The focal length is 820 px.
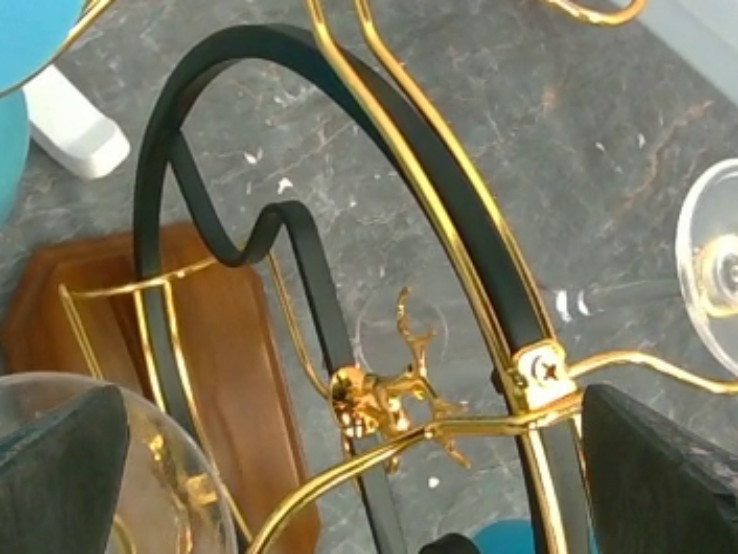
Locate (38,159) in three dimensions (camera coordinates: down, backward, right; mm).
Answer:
(-59, -409, -167)

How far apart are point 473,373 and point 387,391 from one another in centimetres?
30.7

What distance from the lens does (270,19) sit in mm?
491

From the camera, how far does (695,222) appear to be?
244 mm

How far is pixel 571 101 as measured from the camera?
611 mm

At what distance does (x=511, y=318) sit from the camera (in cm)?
18.1

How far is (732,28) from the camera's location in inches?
15.48

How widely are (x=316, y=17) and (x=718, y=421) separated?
55.1cm

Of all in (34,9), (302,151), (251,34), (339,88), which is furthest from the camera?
(302,151)

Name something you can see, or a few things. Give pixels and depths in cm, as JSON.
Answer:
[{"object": "rack", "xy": [431, 210], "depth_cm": 18.6}]

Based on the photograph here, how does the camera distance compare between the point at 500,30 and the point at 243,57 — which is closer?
the point at 243,57

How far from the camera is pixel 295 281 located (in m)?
0.47

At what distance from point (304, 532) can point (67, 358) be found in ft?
0.52

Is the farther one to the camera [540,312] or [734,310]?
[734,310]

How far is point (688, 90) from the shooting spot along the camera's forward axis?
2.240ft

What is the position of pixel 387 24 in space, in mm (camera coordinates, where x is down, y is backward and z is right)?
(-165, -535, 12)

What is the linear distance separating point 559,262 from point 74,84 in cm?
34.0

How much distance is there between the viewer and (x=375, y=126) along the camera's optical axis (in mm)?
197
